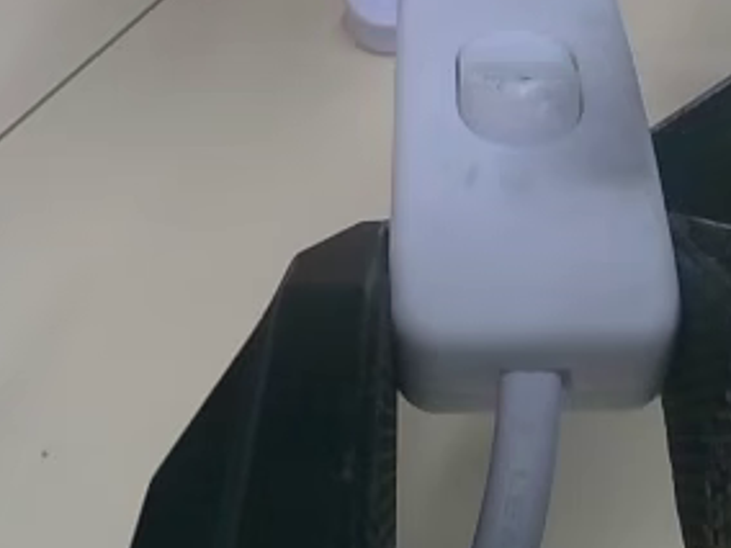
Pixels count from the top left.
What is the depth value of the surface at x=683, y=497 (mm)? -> 85 millimeters.
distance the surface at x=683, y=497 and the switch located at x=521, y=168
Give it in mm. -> 31 millimeters.
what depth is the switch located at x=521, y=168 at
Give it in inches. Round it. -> 3 inches.
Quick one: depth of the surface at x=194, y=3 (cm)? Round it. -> 31 centimeters.
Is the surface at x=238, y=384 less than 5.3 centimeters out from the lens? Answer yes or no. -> No.
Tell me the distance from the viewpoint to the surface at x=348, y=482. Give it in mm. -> 65 millimeters.
